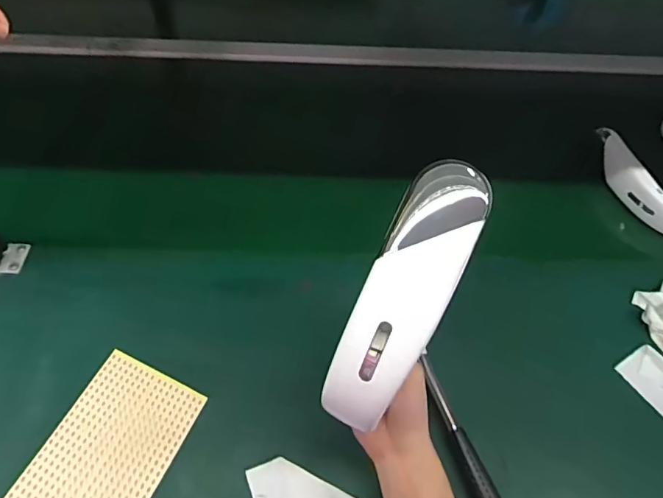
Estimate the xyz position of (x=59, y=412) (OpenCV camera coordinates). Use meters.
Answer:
(-0.272, 0.161, 0.483)

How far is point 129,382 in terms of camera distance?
49.3 cm

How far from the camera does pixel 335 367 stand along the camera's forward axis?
1.068 ft

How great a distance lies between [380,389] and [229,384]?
0.238 meters

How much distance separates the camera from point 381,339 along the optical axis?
308 millimetres

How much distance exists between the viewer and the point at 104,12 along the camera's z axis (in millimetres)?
1130

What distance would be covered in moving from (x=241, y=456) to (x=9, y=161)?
1.810 feet

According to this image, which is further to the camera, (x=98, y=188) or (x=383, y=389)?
(x=98, y=188)

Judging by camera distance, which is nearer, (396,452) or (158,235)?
(396,452)

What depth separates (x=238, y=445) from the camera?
1.549ft

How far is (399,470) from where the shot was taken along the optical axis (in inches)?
15.85

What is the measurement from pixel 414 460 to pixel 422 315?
0.165 m

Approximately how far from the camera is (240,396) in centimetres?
49.5

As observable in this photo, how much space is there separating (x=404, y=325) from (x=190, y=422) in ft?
0.918

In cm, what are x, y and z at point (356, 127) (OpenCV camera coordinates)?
(7.3, -37.0, 143.4)

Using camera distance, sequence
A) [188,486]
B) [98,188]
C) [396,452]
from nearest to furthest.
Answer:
[396,452] < [188,486] < [98,188]

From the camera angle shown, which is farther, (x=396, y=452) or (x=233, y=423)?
(x=233, y=423)

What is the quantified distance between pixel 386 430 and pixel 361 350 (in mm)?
136

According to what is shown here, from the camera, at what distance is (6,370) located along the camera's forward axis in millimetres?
495

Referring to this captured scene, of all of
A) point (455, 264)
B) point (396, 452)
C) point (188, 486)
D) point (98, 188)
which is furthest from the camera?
point (98, 188)

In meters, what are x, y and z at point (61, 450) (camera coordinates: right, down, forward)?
(-0.252, 0.186, 0.455)

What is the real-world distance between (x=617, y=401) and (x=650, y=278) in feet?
0.510

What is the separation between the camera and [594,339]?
1.893 feet
